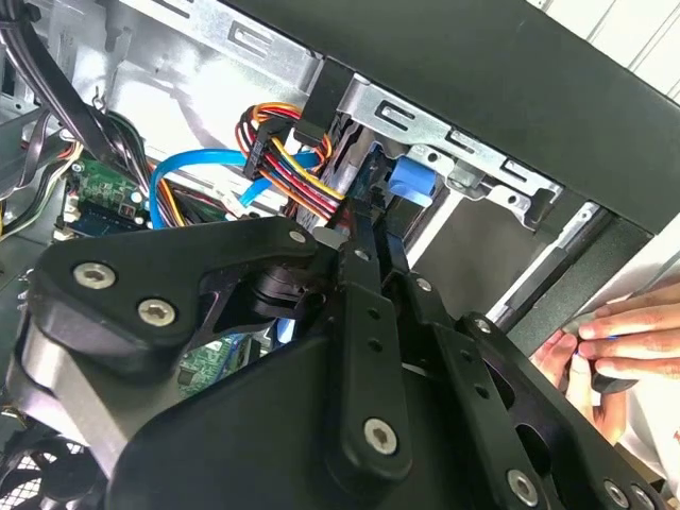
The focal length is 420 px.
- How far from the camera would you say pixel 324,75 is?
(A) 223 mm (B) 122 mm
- (B)
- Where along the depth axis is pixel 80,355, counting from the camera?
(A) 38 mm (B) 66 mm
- (B)
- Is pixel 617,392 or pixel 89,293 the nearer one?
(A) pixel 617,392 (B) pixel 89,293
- (B)
